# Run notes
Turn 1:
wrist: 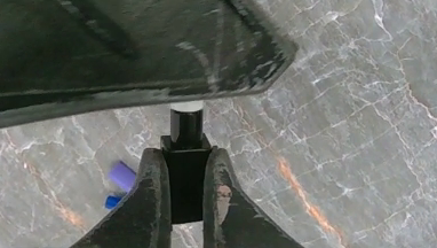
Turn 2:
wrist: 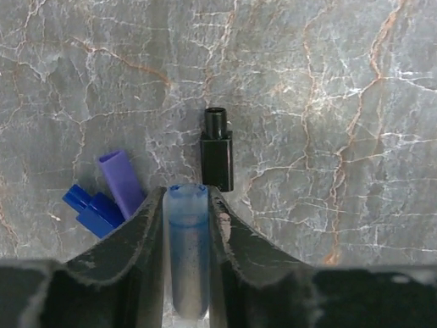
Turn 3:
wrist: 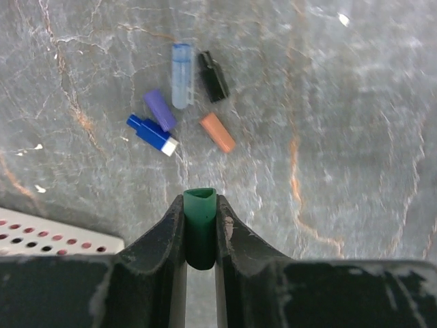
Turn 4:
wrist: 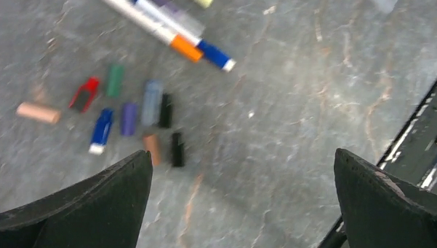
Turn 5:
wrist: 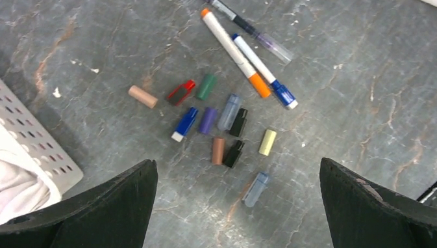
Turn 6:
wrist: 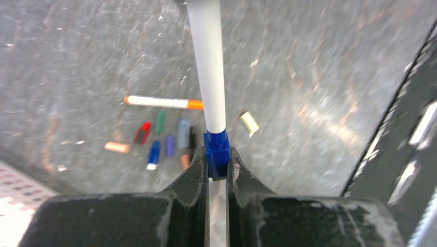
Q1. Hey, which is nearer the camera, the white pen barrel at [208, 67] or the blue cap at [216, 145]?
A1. white pen barrel

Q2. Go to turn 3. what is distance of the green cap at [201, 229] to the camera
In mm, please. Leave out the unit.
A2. 120

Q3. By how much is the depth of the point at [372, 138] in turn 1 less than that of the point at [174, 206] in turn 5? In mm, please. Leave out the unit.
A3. 62

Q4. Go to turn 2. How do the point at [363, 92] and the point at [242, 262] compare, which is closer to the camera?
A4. point at [242, 262]

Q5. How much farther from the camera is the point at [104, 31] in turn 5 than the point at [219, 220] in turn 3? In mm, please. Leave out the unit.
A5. 217

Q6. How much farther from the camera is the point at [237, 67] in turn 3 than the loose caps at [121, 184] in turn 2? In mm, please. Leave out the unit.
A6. 45

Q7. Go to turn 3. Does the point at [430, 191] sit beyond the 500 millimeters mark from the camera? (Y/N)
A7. N

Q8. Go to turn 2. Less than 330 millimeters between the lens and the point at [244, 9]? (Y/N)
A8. Y

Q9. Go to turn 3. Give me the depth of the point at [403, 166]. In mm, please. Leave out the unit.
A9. 215

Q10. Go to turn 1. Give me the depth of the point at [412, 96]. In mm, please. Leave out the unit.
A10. 253

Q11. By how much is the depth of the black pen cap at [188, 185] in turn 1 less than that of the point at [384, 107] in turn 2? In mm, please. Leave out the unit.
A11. 35

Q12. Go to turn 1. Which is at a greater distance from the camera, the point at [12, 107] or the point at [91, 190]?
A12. point at [91, 190]

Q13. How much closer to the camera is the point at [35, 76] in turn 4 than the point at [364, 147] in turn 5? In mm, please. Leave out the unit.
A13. 52

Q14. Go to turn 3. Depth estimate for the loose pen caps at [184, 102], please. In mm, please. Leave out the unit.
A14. 208

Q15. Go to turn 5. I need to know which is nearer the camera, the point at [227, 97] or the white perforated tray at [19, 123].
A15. white perforated tray at [19, 123]

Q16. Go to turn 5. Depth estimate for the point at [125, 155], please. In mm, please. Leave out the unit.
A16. 326

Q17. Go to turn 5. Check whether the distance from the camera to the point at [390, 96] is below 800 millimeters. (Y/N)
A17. Y

